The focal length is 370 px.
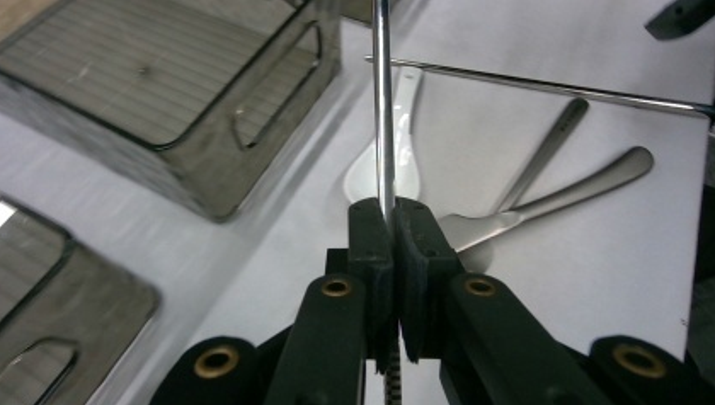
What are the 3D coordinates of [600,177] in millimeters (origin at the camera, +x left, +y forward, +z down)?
(-147, 223, -15)

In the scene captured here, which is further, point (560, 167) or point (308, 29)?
point (560, 167)

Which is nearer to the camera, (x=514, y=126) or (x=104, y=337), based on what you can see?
(x=104, y=337)

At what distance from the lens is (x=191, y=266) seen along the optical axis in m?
0.205

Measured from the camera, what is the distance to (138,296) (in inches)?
6.91

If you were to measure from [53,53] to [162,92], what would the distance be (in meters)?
0.103

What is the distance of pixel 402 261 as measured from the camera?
87 millimetres

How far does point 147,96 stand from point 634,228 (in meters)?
0.325

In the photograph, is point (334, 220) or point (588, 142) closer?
point (334, 220)

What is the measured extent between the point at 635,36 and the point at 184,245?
36.0 cm

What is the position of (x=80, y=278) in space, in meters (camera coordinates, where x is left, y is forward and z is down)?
(0.103, 0.136, 0.028)

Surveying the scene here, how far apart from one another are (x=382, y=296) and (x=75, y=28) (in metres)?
0.355

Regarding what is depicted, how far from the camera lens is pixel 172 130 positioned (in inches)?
9.67

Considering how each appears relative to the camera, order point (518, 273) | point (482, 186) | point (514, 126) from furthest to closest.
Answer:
point (514, 126) → point (482, 186) → point (518, 273)

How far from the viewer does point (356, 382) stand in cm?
5.0

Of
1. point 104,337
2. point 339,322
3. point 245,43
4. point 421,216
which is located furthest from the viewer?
point 245,43

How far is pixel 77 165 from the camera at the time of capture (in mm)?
235

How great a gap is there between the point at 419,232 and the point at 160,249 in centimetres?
17.7

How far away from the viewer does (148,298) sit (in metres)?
0.184

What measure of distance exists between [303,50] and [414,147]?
0.090 metres

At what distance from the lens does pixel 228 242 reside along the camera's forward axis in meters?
0.211

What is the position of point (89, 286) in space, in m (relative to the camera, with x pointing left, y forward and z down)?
(0.105, 0.142, 0.033)

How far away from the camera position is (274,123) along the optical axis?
0.700 feet
